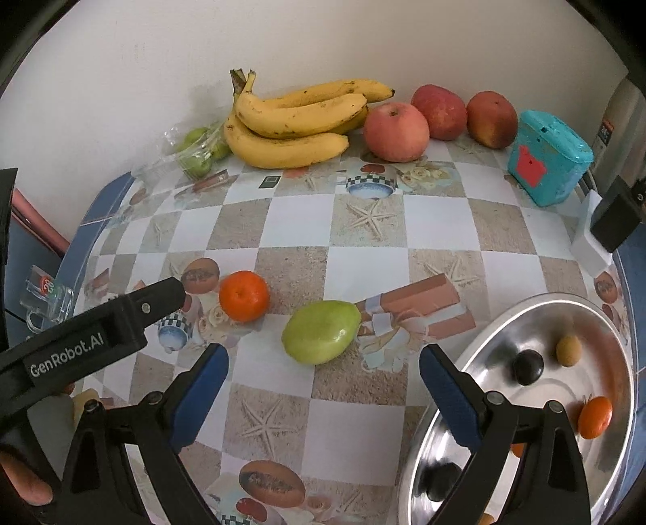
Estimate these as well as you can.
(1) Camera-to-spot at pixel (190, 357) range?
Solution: 7.7 inches.
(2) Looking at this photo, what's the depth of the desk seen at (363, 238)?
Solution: 8.2 inches.
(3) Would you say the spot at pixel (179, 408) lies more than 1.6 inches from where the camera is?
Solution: Yep.
